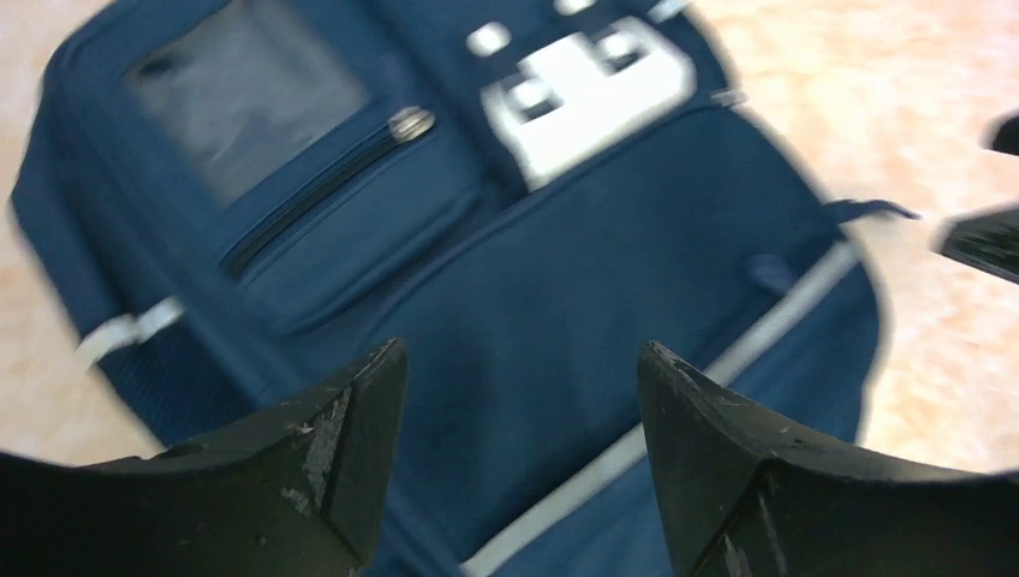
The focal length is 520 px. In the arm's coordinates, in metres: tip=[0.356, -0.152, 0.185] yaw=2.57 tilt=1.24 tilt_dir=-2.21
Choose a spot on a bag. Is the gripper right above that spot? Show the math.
Bag: pixel (478, 179)
Where the gripper would land: (486, 390)
Offset right in the picture ~ -0.007 m
Offset up in the picture ~ 0.090 m
Picture right, in the arm's axes = (cos(yaw), sin(yaw)) = (cos(2.57), sin(2.57)) = (-0.841, 0.541)
Picture up, in the arm's axes = (-sin(yaw), cos(yaw)) = (-0.541, -0.841)
Move = offset right * picture right + offset up * picture up = -0.007 * (-0.841, 0.541) + 0.090 * (-0.541, -0.841) = (-0.043, -0.079) m
New position = tip + move = (0.356, -0.152) + (-0.043, -0.079) = (0.313, -0.231) m
Length of the move = sqrt((-0.043)**2 + (-0.079)**2) = 0.090 m
Lined up (within 0.02 m)? 0.090 >= 0.02, so no
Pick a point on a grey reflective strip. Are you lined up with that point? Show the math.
Grey reflective strip: pixel (836, 263)
Where the gripper would land: (486, 390)
Offset right in the picture ~ 0.170 m
Offset up in the picture ~ 0.067 m
Picture right, in the arm's axes = (cos(yaw), sin(yaw)) = (cos(2.57), sin(2.57)) = (-0.841, 0.541)
Picture up, in the arm's axes = (-sin(yaw), cos(yaw)) = (-0.541, -0.841)
Move = offset right * picture right + offset up * picture up = 0.170 * (-0.841, 0.541) + 0.067 * (-0.541, -0.841) = (-0.179, 0.036) m
New position = tip + move = (0.356, -0.152) + (-0.179, 0.036) = (0.177, -0.116) m
Length of the move = sqrt((-0.179)**2 + 0.036**2) = 0.183 m
Lined up (within 0.02 m)? 0.183 >= 0.02, so no
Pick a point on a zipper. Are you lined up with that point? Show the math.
Zipper: pixel (412, 123)
Where the gripper would land: (486, 390)
Offset right in the picture ~ -0.037 m
Offset up in the picture ~ 0.113 m
Picture right, in the arm's axes = (cos(yaw), sin(yaw)) = (cos(2.57), sin(2.57)) = (-0.841, 0.541)
Picture up, in the arm's axes = (-sin(yaw), cos(yaw)) = (-0.541, -0.841)
Move = offset right * picture right + offset up * picture up = -0.037 * (-0.841, 0.541) + 0.113 * (-0.541, -0.841) = (-0.030, -0.115) m
New position = tip + move = (0.356, -0.152) + (-0.030, -0.115) = (0.326, -0.267) m
Length of the move = sqrt((-0.030)**2 + (-0.115)**2) = 0.119 m
Lined up (within 0.02 m)? 0.119 >= 0.02, so no
